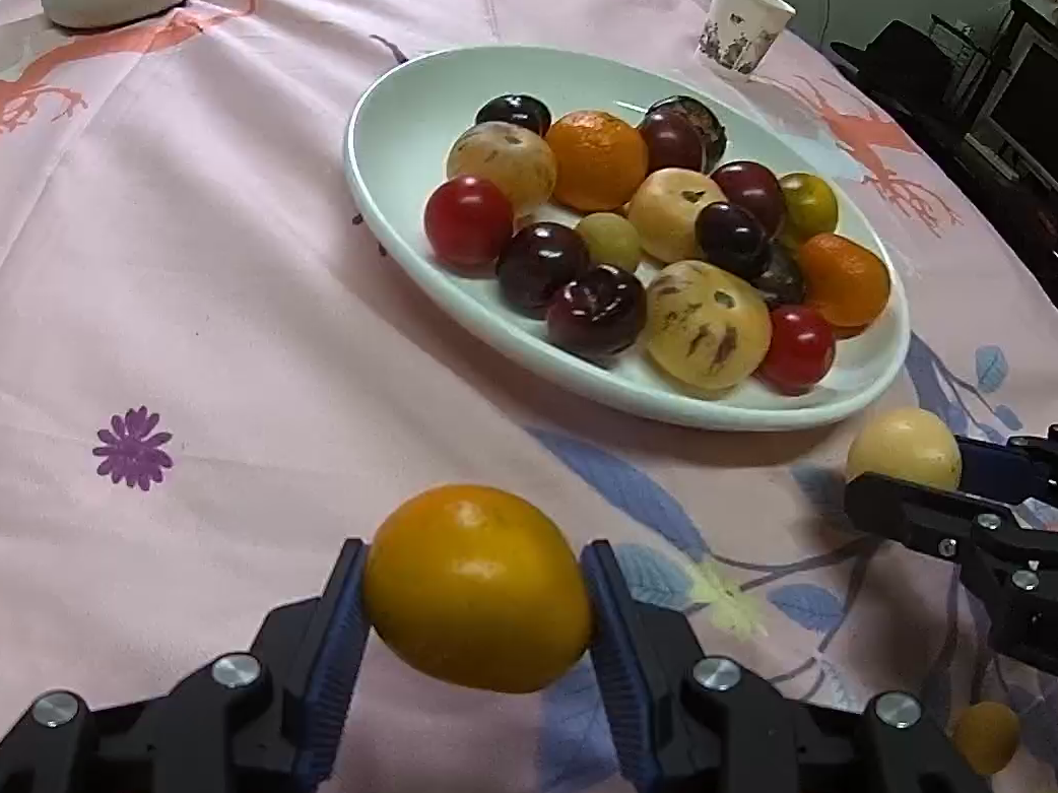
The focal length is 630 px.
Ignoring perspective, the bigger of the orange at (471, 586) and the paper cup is the paper cup.
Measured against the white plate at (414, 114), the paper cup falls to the right in the image.
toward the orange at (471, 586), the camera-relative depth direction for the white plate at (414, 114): closer
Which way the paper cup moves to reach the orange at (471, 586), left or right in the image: left.
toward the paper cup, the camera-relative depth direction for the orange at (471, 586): farther
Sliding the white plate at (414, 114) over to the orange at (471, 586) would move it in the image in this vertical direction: down.
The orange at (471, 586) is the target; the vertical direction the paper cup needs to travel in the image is down.
